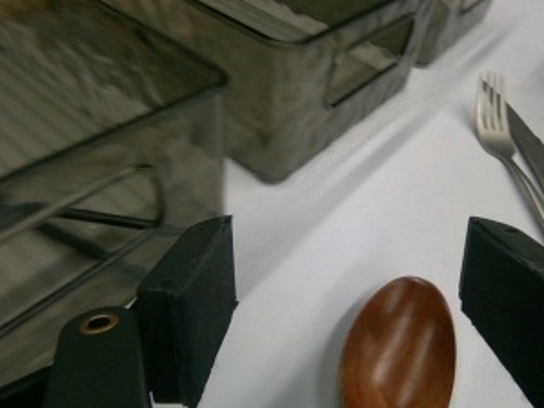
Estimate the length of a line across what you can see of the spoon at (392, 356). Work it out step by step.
True span ≈ 4.3 cm
Edge pixels: (342, 356), (455, 356)
Span in the image = 455 - 342 = 113 px
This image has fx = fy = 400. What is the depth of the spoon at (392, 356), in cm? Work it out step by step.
Distance from the camera = focal length · true span / span in the image = 400 · 4.3 / 113 = 15.2 cm
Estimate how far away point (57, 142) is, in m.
0.205
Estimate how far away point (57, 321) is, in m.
0.118
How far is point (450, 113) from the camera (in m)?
0.276
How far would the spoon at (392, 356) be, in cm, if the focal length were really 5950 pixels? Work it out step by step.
Distance from the camera = focal length · true span / span in the image = 5950 · 4.3 / 113 = 226.4 cm
